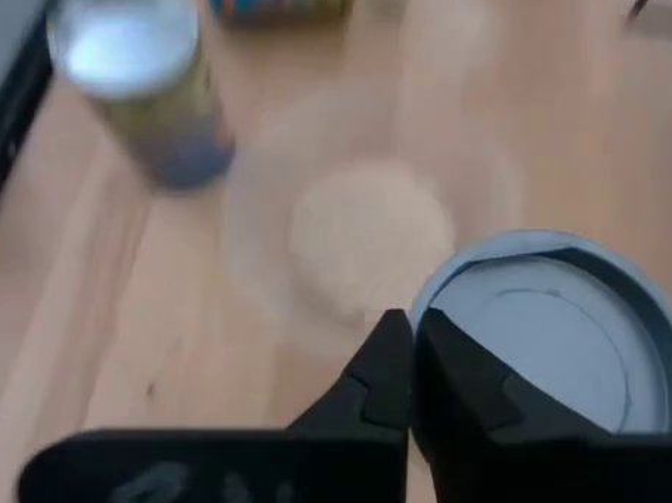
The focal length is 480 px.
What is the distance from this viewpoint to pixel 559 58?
1.141ft

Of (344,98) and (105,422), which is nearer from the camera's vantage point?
(105,422)

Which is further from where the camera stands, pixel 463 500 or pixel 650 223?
pixel 650 223

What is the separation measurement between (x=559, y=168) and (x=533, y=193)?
0.028 meters

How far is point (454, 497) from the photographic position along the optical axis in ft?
0.233

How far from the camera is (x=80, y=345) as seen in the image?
0.268 metres

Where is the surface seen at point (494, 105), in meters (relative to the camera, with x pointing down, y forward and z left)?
(-0.103, 0.332, -0.112)

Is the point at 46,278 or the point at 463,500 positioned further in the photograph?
the point at 46,278

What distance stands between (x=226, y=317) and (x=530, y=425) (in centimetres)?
23.5

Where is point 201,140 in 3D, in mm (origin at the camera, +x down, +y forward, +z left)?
(-63, 276, 76)

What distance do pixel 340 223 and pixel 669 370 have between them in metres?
0.198

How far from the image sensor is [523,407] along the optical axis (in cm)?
6.1

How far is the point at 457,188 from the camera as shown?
0.304 m

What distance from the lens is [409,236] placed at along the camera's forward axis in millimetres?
282

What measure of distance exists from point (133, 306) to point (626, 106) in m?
0.357

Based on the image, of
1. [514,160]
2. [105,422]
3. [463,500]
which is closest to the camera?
[463,500]

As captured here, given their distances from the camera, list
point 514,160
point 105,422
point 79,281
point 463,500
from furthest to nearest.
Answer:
point 514,160
point 79,281
point 105,422
point 463,500

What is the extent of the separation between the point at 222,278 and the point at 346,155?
0.353 ft

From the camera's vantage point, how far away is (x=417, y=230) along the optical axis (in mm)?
283

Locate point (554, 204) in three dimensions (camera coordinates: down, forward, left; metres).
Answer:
(-0.031, 0.306, -0.144)

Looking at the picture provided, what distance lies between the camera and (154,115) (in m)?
0.236

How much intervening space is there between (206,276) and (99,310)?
0.199 feet

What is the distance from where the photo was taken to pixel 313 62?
1.119ft
